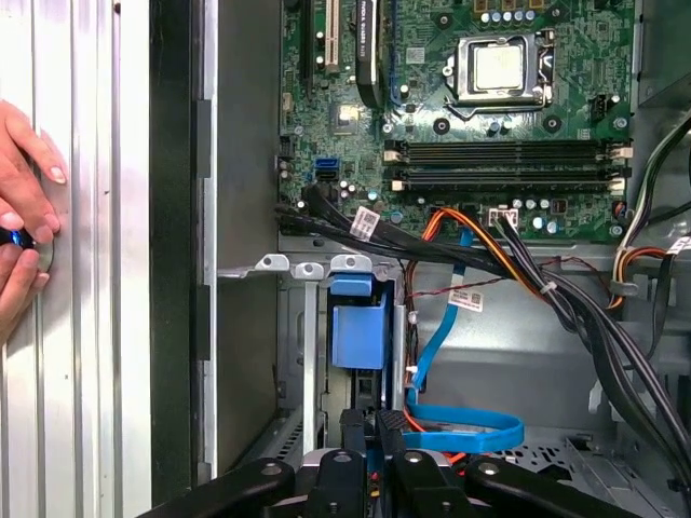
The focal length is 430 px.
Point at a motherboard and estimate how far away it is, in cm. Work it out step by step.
Location: (486, 108)
Edge pixels: (280, 115), (629, 121)
Apparent size = √((629 − 280)² + (121 − 115)²) = 349 px
Real size ≈ 24.6 cm
Distance from the camera = focal length × real size / apparent size = 430 × 24.6 / 349 = 30.3 cm
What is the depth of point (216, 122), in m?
0.179
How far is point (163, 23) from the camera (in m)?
0.172
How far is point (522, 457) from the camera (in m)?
0.298
